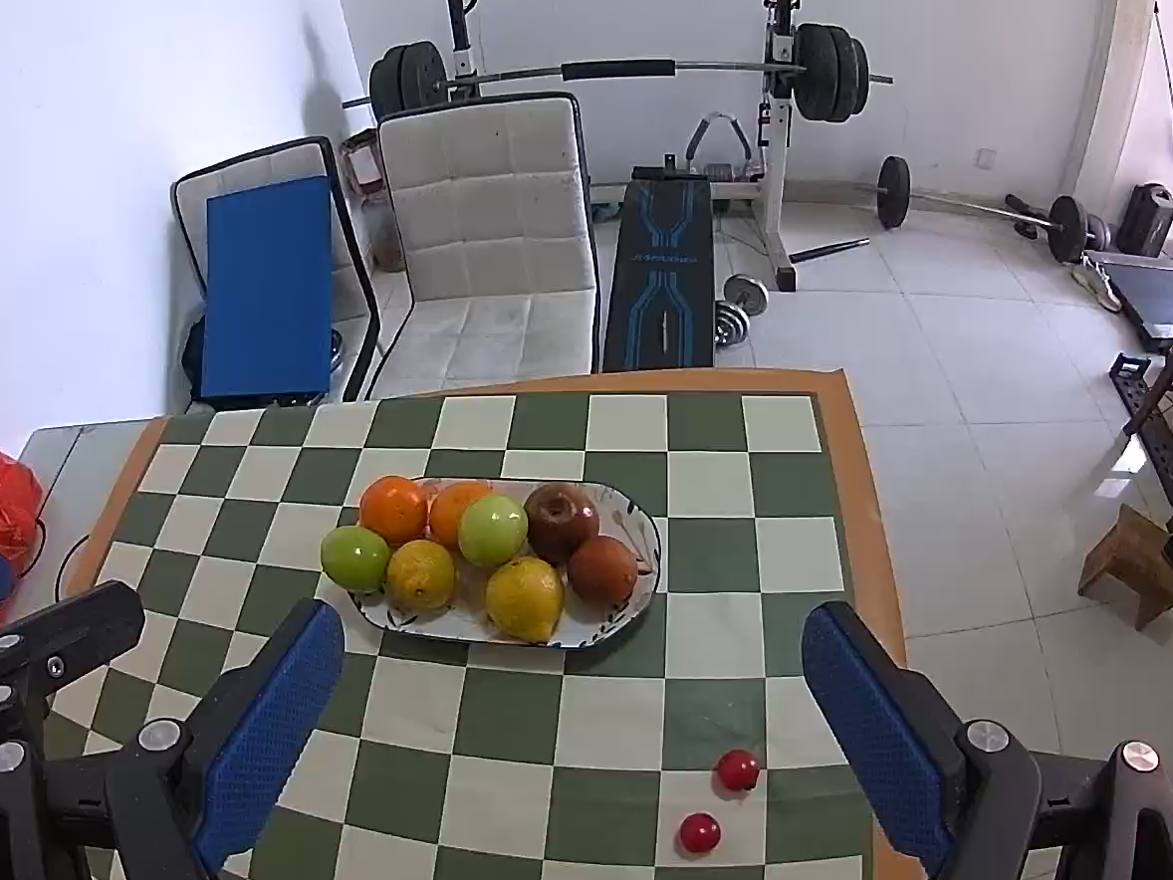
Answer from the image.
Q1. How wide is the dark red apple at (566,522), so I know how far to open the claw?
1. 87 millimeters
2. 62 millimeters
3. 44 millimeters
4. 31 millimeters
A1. 2

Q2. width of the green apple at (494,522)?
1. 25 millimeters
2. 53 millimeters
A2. 2

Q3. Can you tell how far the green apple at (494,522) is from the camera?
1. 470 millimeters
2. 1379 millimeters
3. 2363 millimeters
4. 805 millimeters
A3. 1

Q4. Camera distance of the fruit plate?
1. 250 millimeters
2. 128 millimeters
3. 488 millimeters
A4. 3

